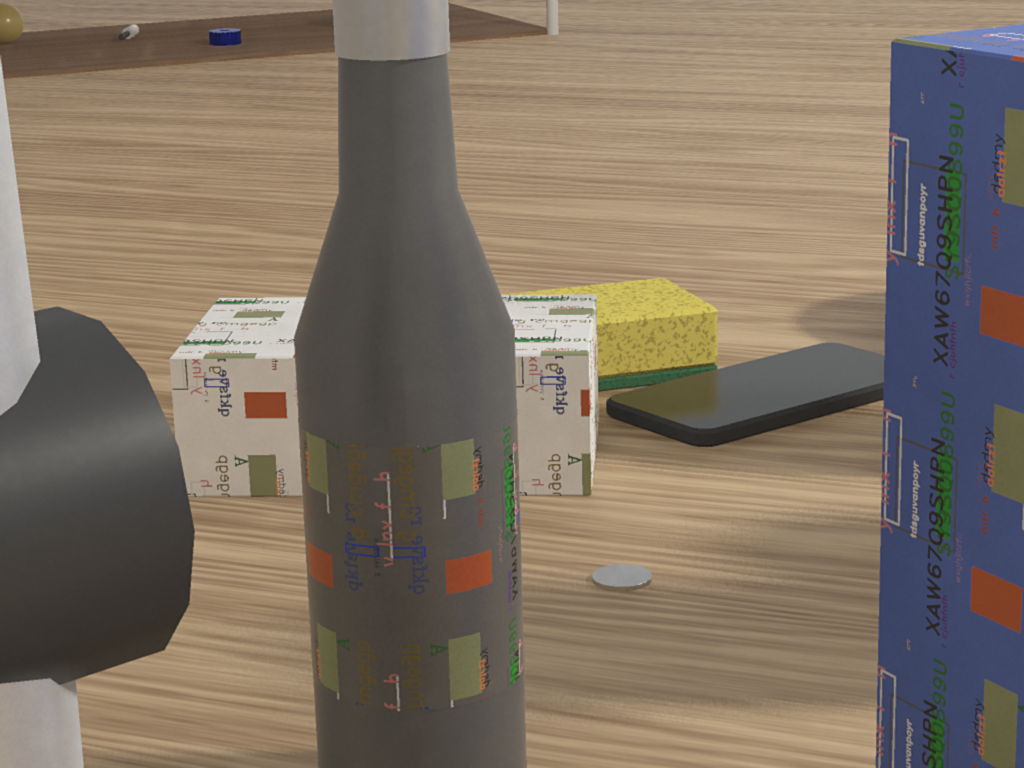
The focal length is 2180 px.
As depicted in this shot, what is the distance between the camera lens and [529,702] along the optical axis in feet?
2.260

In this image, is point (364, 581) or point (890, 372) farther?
point (364, 581)

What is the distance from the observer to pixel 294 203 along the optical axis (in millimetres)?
1464

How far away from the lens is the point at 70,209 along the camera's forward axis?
1.465 m

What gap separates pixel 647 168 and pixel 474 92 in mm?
401

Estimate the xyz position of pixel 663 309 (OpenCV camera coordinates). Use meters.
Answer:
(0.071, -0.035, 1.024)

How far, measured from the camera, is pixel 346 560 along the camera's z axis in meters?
0.584

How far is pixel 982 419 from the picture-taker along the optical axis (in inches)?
19.37

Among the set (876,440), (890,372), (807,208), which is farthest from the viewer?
(807,208)

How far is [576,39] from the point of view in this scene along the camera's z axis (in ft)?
7.356

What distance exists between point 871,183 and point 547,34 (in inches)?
34.13

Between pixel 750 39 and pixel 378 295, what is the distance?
1695 millimetres

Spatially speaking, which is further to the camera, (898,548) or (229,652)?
(229,652)

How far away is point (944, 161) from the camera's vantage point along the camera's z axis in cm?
48.9

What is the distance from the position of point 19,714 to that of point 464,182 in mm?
1119

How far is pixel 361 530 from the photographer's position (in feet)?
1.898

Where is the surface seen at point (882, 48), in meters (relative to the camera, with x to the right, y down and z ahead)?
(0.359, -0.326, 2.115)
